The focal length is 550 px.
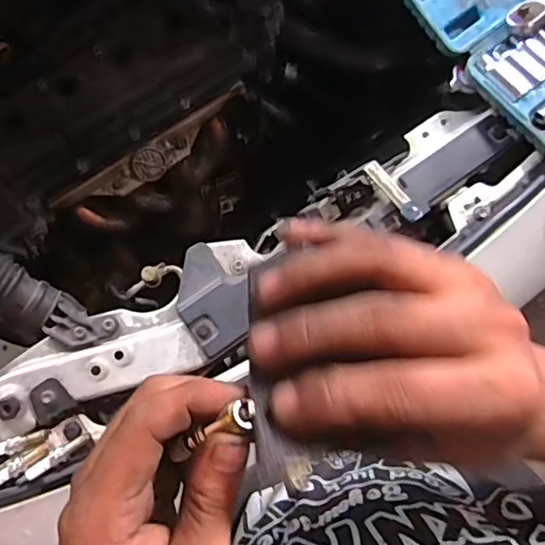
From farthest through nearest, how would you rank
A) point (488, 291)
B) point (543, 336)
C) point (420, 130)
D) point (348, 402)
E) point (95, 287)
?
1. point (543, 336)
2. point (95, 287)
3. point (420, 130)
4. point (488, 291)
5. point (348, 402)

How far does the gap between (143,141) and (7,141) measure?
17.3 cm

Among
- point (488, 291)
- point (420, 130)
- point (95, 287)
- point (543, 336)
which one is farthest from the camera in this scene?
point (543, 336)

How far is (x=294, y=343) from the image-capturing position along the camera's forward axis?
0.675 feet

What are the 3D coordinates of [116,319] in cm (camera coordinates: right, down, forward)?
(-17.8, 5.0, 60.8)

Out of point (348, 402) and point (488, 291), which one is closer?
point (348, 402)

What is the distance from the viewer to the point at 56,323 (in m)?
0.596

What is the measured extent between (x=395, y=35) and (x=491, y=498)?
0.653 meters

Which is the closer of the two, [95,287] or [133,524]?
[133,524]

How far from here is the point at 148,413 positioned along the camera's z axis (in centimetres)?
20.9

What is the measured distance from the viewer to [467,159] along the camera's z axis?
0.679m

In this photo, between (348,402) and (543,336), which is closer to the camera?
(348,402)

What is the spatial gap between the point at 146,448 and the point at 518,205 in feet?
1.884

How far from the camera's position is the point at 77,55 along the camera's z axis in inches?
25.66

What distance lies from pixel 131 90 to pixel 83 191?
15.2cm

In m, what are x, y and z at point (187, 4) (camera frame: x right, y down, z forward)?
(-0.110, -0.339, 0.666)

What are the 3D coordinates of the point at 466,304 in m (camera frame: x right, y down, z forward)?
(0.069, 0.011, 0.213)

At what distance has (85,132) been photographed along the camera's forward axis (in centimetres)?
68.0

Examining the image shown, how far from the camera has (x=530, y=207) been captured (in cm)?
65.5

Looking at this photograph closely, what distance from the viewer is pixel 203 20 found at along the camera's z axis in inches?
26.20

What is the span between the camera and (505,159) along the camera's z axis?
685mm

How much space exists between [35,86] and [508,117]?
570 millimetres

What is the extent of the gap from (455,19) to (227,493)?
2.073ft
